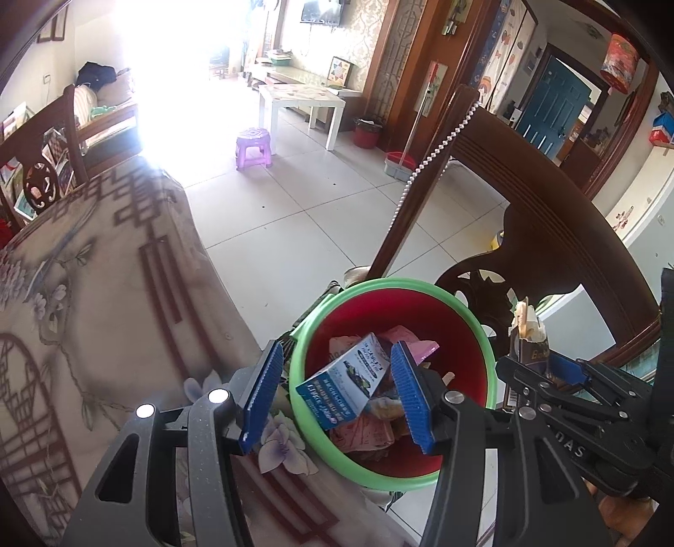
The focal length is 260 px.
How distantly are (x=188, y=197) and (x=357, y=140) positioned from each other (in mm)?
1434

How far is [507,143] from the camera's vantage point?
0.228 m

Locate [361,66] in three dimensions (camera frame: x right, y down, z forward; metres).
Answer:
(0.226, -2.003, 1.762)

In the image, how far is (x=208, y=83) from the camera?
9.207ft

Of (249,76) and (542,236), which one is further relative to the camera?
(249,76)

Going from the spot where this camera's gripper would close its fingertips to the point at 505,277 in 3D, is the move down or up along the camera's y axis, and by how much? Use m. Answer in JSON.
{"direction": "up", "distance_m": 0.043}

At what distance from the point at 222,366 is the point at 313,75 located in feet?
10.127

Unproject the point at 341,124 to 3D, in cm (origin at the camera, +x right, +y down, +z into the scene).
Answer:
(4.3, -146.6, 206.5)

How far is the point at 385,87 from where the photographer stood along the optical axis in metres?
1.695

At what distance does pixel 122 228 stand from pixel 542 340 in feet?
1.559

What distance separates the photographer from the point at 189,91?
2543 millimetres

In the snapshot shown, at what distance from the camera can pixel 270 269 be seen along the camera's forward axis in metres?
1.154

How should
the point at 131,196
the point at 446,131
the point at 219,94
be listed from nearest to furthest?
the point at 446,131
the point at 131,196
the point at 219,94

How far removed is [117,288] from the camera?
0.703 ft

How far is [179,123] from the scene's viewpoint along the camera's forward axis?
74.44 inches

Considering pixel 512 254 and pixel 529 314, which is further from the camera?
pixel 512 254

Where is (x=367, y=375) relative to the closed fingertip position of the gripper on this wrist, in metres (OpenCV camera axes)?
(0.031, 0.056, 0.115)

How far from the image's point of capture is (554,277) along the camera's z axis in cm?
24.1

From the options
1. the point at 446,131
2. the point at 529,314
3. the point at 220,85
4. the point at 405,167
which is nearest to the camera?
the point at 529,314

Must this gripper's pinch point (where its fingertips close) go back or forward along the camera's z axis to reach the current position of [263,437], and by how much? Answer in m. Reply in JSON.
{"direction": "forward", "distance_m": 0.045}

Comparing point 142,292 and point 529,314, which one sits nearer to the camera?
point 529,314

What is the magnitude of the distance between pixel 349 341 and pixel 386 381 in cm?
7.3

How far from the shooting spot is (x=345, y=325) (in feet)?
1.070

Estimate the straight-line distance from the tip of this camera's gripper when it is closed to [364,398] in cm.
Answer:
10.8

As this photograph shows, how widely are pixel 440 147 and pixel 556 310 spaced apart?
4.149 feet

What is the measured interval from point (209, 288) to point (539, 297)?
1.306ft

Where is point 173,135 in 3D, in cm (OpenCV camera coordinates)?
(-151.1, -137.0, 174.6)
